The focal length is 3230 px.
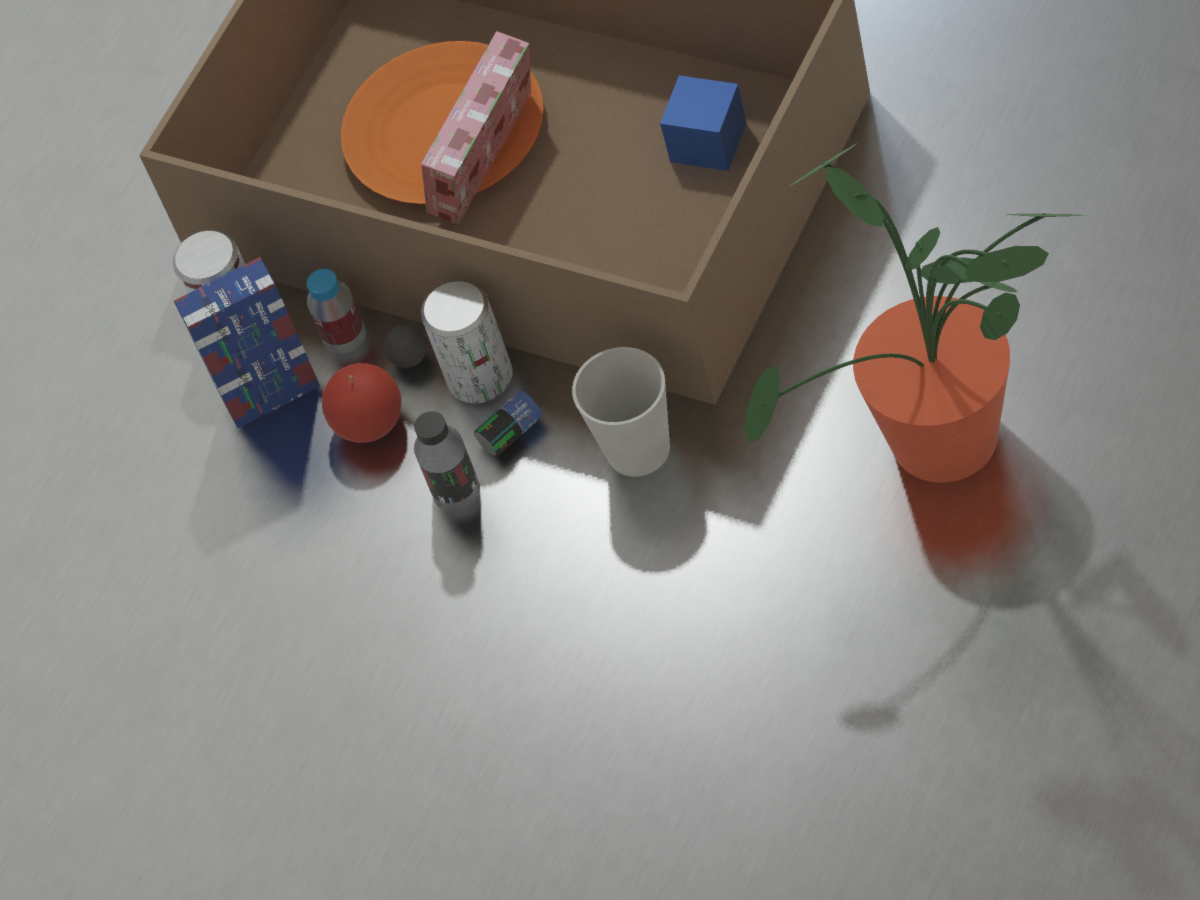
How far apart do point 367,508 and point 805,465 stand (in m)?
0.426

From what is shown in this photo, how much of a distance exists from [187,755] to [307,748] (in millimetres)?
115

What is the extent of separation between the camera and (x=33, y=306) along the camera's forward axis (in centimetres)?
333.1

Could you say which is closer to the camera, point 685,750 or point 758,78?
point 685,750

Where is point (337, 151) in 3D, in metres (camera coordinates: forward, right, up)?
(3.368, -0.274, 0.311)

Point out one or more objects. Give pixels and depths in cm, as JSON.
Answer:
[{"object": "can", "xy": [467, 341], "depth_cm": 307.2}, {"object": "bottle", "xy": [445, 463], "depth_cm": 302.9}]

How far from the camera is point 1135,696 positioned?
2.857 m

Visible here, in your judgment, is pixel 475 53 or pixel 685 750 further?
pixel 475 53

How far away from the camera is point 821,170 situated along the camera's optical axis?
3.211m

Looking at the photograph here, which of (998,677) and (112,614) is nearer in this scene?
(998,677)

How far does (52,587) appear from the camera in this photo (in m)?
3.132

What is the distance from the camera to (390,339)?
3.174 meters

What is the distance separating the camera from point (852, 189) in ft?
8.919

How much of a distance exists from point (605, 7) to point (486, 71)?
176 mm

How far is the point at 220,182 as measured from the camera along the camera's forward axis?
316.5cm

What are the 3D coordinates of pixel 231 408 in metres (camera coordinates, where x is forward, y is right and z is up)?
(3.169, -0.362, 0.041)

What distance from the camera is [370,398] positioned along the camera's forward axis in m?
3.106

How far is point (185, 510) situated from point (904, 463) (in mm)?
705
